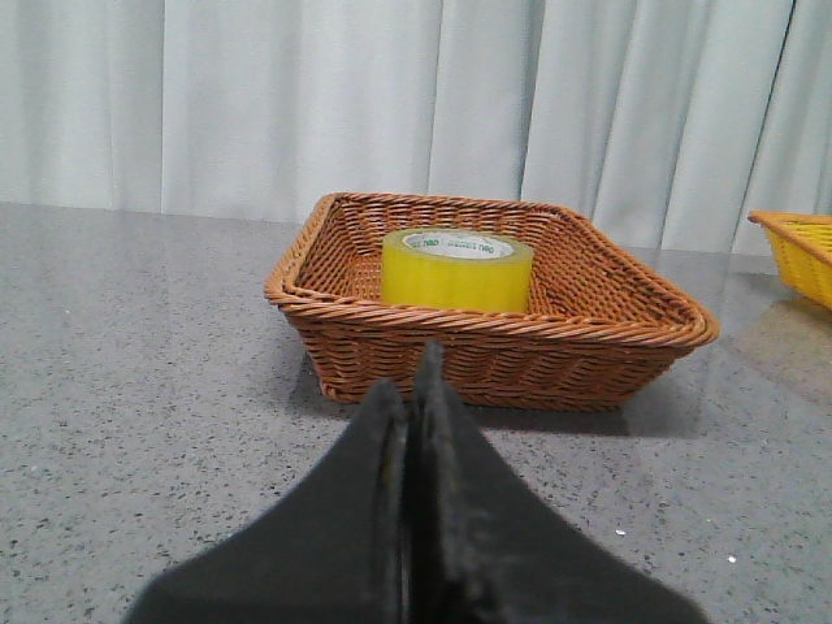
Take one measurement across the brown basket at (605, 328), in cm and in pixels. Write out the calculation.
True size ≈ 23.8 cm
Edge pixels: (265, 293), (707, 311)
Size in the image = √((707 − 265)² + (311 − 293)²) = 442 px
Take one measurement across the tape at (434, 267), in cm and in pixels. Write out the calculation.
True size ≈ 10.4 cm
Edge pixels: (382, 263), (530, 274)
Size in the image = √((530 − 382)² + (274 − 263)²) = 148 px
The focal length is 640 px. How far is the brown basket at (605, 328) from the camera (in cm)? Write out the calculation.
Distance = focal length × true size ÷ size in the image = 640 × 23.8 ÷ 442 = 34.5 cm
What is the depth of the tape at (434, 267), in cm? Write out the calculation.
Distance = focal length × true size ÷ size in the image = 640 × 10.4 ÷ 148 = 45.0 cm
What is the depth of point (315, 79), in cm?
73.5
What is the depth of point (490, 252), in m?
0.49
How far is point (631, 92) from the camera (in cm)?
75.8
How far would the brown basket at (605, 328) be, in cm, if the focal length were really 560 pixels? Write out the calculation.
Distance = focal length × true size ÷ size in the image = 560 × 23.8 ÷ 442 = 30.2 cm
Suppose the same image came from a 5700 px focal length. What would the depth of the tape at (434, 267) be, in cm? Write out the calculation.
Distance = focal length × true size ÷ size in the image = 5700 × 10.4 ÷ 148 = 400.5 cm
